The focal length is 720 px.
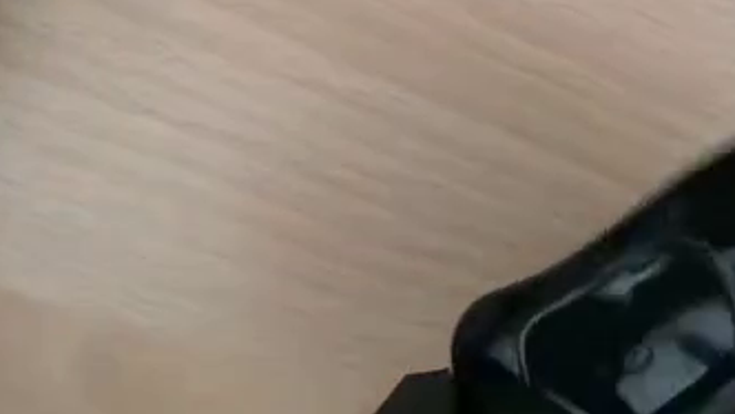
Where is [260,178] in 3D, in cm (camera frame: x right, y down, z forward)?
(-2.1, -0.5, 14.0)

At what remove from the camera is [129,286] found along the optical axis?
0.14 m

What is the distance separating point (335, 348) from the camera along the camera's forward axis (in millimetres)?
142

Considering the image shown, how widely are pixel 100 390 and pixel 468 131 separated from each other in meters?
0.09

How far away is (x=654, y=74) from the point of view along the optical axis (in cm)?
14.8

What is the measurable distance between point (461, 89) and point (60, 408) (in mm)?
100

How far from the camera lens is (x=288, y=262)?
141 millimetres

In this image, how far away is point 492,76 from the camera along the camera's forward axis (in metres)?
0.14

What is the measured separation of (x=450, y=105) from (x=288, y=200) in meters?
0.04

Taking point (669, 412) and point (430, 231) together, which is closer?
point (669, 412)

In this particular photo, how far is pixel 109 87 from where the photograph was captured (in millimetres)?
137

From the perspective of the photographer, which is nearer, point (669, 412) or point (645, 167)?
point (669, 412)

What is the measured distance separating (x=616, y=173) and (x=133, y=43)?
0.324ft

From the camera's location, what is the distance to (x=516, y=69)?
14.5cm

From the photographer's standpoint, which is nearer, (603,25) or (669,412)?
(669,412)

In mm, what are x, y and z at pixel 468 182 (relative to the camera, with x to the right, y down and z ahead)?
(20, -5, 145)

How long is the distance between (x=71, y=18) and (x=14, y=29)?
0.035 ft

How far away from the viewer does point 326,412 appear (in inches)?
5.60

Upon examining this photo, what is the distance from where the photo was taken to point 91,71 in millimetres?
137

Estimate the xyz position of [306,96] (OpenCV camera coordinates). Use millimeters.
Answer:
(-12, -21, 141)

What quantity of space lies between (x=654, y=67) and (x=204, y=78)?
0.297ft
